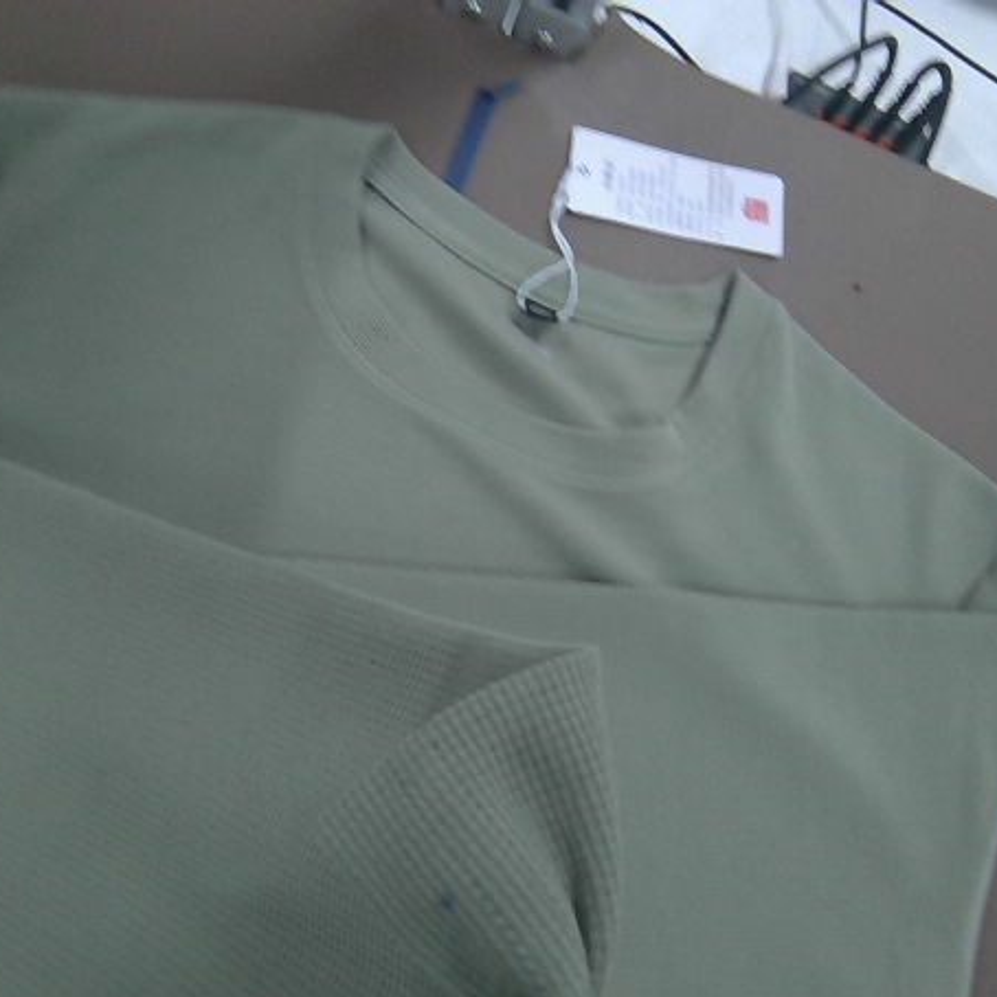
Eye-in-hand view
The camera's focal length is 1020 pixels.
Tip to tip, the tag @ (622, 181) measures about 3.9in.
